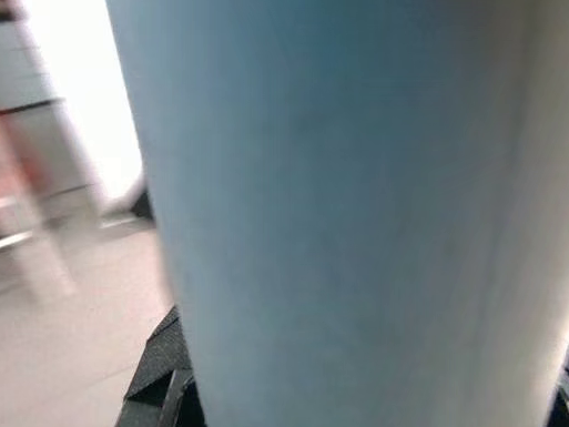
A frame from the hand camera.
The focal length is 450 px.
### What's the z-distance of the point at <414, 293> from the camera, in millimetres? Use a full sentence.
From the lens, the point at <414, 293> is about 52mm away.

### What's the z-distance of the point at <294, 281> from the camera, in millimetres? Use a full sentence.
From the lens, the point at <294, 281> is about 52mm away.

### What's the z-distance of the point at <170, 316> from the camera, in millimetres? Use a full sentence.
From the lens, the point at <170, 316> is about 81mm away.

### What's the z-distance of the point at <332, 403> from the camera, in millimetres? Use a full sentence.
From the lens, the point at <332, 403> is about 61mm away.

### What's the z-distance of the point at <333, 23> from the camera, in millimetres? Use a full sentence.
From the lens, the point at <333, 23> is about 41mm away.

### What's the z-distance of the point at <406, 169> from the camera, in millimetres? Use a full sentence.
From the lens, the point at <406, 169> is about 46mm away.

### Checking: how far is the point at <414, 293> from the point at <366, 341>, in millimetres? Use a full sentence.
The estimated distance from the point at <366, 341> to the point at <414, 293> is 9mm.

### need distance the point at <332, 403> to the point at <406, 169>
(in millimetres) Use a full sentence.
The segment joining the point at <332, 403> and the point at <406, 169> has a length of 34mm.

